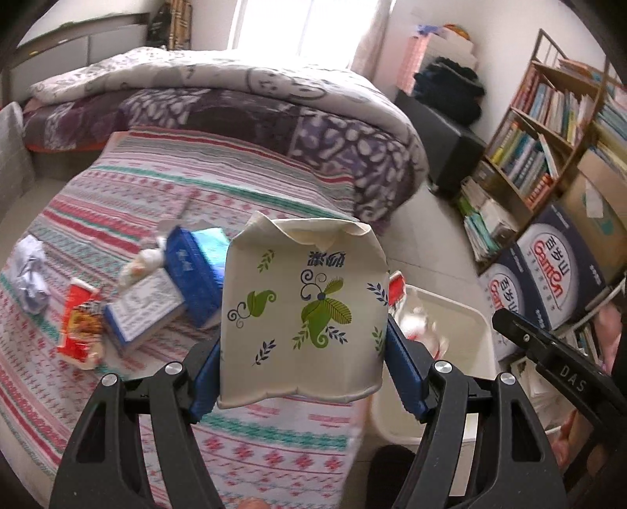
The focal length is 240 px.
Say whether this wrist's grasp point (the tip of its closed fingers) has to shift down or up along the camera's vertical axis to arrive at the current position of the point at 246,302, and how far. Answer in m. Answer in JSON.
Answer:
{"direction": "up", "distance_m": 0.018}

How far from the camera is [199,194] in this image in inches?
13.71

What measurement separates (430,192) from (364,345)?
1.337 meters

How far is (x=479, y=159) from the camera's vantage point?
0.918 m

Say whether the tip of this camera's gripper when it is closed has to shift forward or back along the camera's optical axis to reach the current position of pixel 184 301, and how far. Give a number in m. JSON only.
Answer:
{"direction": "forward", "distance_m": 0.097}

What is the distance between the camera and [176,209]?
0.318 m

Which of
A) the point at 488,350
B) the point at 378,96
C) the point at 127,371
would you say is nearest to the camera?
the point at 127,371

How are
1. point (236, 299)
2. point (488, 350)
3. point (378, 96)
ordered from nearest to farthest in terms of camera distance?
point (236, 299) → point (488, 350) → point (378, 96)

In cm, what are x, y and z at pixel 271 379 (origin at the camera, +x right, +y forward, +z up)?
(-1.5, 8.7, -4.8)

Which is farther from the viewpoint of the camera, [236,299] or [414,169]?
[414,169]

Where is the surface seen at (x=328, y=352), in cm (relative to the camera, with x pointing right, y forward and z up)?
(0.8, 9.3, -3.8)

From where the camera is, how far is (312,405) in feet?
0.694

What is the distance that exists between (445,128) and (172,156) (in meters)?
1.283

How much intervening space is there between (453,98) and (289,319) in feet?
6.077

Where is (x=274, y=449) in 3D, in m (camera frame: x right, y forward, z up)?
(-0.032, 0.174, -0.179)

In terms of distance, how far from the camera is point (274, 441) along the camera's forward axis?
180 mm

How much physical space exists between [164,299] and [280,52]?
2680 mm

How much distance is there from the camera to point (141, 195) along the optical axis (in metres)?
0.321

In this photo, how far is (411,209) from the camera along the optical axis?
100.6cm

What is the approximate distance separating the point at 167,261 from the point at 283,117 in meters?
0.402

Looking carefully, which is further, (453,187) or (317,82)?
(453,187)

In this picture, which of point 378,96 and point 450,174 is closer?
point 378,96

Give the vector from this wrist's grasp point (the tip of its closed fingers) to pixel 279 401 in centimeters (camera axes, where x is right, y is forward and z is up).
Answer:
(-2.9, 7.7, -10.5)

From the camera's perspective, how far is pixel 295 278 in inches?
3.79

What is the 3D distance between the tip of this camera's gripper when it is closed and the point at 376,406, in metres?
0.171

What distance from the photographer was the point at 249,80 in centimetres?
47.4

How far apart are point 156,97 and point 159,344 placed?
63.6 cm
